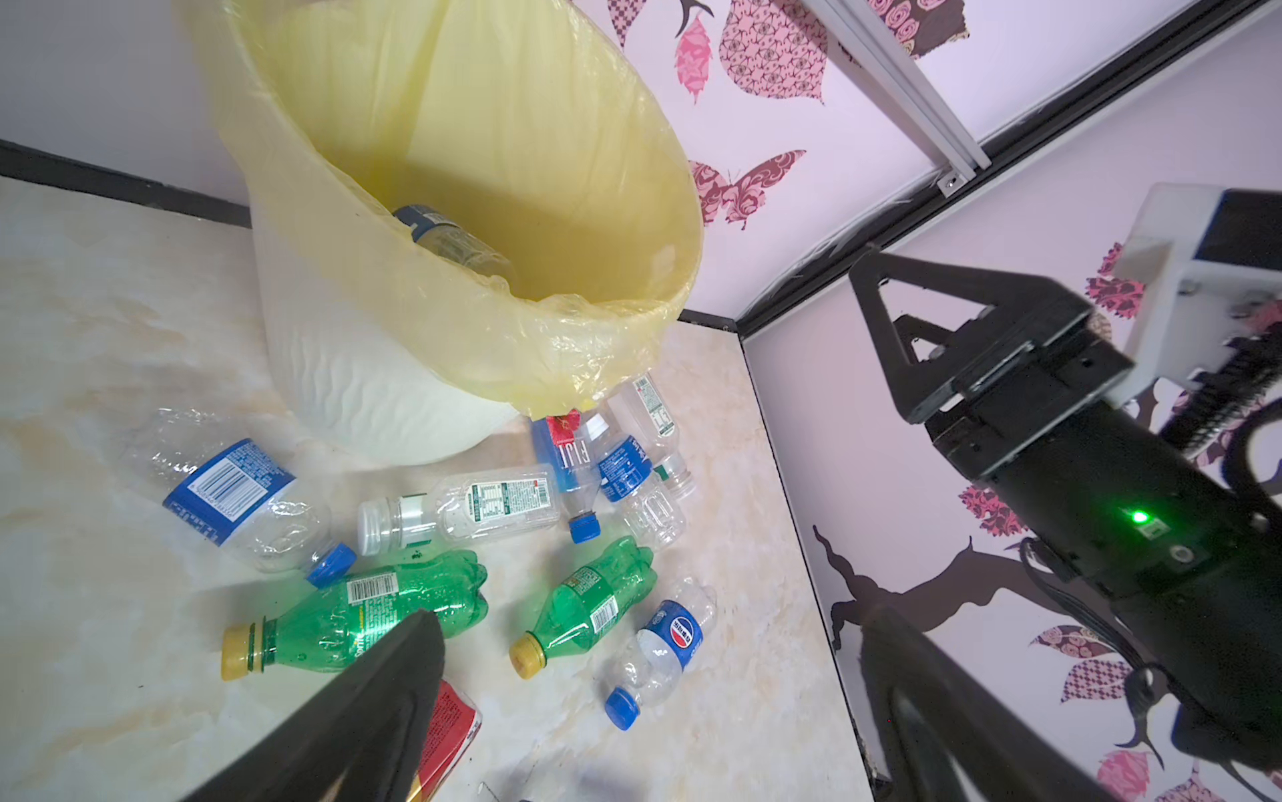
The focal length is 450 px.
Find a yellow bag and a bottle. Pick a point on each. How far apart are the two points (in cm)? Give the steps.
Yellow bag: pixel (478, 109), depth ≈ 36.9 cm
Bottle: pixel (611, 583), depth ≈ 43.9 cm
Difference in the image plane ≈ 40.8 cm
Depth difference = 43.9 − 36.9 = 7.0 cm
Total distance = √(difference in the image plane² + depth difference²) = √(40.8² + 7.0²) = 41.4 cm
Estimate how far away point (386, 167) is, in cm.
38.0
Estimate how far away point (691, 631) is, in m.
0.47
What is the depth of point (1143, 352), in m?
0.18
